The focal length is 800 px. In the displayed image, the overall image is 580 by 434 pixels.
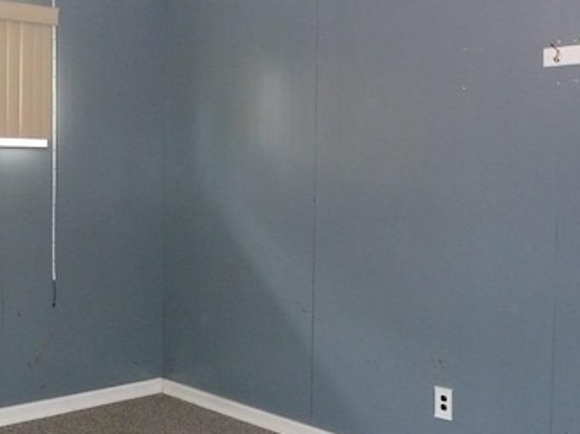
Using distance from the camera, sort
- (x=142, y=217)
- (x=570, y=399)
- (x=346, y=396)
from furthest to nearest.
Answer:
(x=142, y=217), (x=346, y=396), (x=570, y=399)

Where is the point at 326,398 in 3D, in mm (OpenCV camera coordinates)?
(169, 869, 3893)

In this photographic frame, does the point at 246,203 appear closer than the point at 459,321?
No

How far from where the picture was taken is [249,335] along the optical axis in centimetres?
422

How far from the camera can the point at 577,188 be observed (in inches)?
122

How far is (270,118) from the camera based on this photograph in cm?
407

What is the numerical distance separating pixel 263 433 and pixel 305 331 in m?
0.57

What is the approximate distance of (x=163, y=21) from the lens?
4.58m

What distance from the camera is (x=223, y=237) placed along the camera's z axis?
170 inches

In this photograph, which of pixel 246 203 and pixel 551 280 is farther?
pixel 246 203

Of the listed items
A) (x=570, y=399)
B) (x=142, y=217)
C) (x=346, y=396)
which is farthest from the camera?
(x=142, y=217)

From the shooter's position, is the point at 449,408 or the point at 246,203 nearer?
the point at 449,408

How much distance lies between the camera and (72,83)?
414cm

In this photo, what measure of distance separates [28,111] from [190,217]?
1.10 m

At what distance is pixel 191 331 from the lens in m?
4.50

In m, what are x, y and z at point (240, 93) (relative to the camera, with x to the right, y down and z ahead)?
(-0.26, -0.66, 4.21)

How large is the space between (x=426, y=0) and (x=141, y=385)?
260 cm

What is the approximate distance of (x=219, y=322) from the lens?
4.36m

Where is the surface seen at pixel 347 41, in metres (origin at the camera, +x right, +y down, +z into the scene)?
(0.26, -0.82, 3.76)

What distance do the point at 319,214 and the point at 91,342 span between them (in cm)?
147

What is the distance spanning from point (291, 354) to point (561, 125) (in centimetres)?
170

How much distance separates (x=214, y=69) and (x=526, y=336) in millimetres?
2143

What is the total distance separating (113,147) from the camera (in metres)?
4.37
